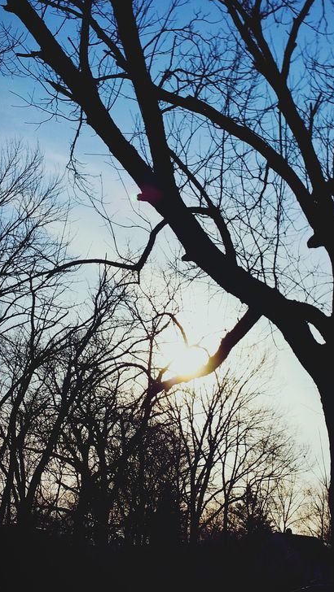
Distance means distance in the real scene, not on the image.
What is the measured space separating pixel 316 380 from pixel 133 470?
545cm

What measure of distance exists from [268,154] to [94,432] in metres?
4.05

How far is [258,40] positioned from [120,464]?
5609 mm

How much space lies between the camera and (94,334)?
998 centimetres

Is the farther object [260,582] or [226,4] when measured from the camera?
[260,582]

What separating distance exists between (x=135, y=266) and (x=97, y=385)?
1.75m

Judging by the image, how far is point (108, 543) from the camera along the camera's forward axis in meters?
12.7

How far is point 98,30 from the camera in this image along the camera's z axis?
266 inches

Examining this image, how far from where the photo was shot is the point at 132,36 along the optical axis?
6361mm

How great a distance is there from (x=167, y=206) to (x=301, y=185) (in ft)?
5.39

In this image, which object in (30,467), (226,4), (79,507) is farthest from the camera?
(30,467)

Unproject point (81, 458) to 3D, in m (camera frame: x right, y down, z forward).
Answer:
(-1.19, 2.28, 9.67)

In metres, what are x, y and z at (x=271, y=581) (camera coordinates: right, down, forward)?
(4.78, 12.89, 30.88)

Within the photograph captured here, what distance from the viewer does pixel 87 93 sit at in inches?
243

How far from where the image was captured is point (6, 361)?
21176 millimetres

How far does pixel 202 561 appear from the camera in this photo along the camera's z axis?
2856 centimetres

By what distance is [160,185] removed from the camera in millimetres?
6269

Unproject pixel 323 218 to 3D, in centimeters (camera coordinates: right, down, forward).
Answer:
(162, -81, 671)

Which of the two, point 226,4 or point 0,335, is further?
point 0,335

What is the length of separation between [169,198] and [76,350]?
2.63m

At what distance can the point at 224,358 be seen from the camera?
23.9 feet

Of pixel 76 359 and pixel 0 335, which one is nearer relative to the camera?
pixel 76 359

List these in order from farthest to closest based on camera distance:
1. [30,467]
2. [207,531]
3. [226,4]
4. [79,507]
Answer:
[207,531] → [30,467] → [79,507] → [226,4]
